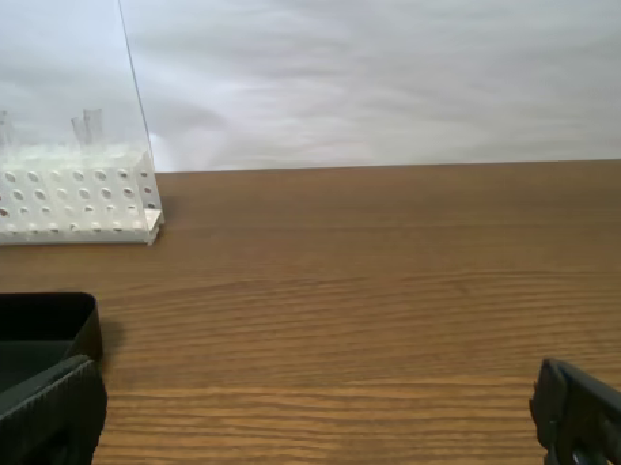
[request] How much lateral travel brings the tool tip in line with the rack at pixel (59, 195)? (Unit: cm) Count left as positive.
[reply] 28
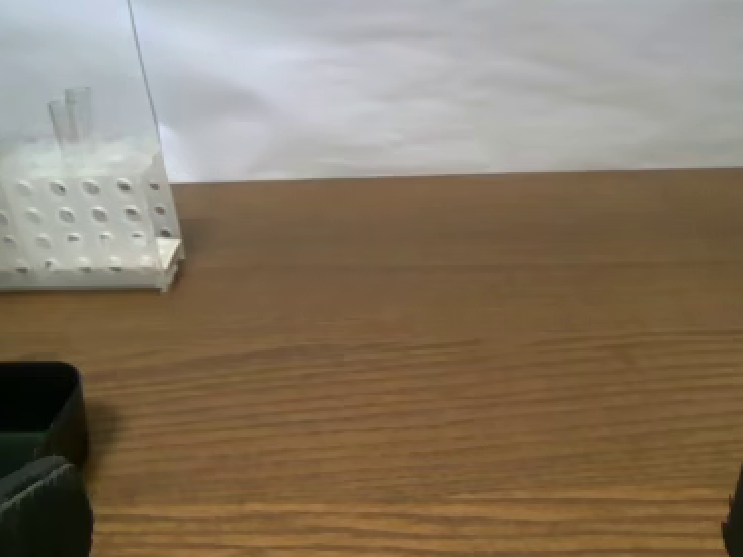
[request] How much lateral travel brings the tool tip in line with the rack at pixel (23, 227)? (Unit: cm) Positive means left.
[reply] 28
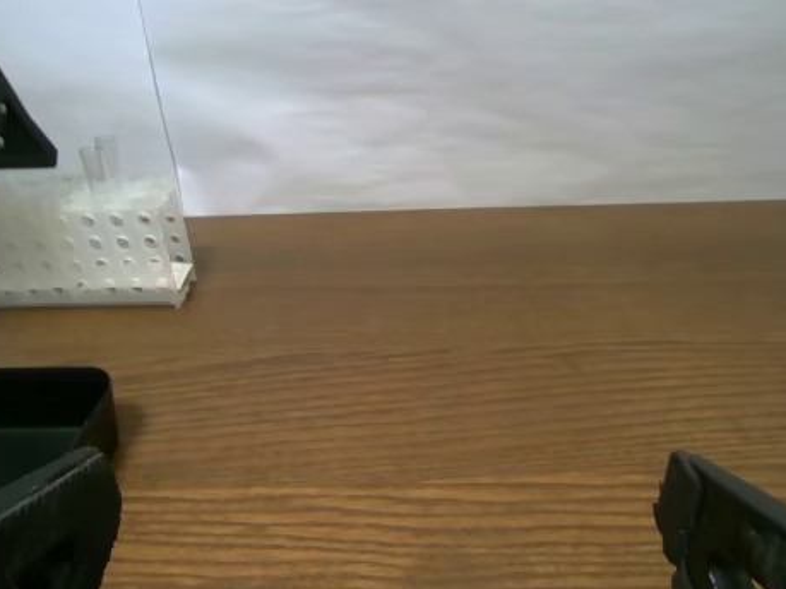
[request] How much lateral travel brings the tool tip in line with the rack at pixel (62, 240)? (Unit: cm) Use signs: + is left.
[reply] 27
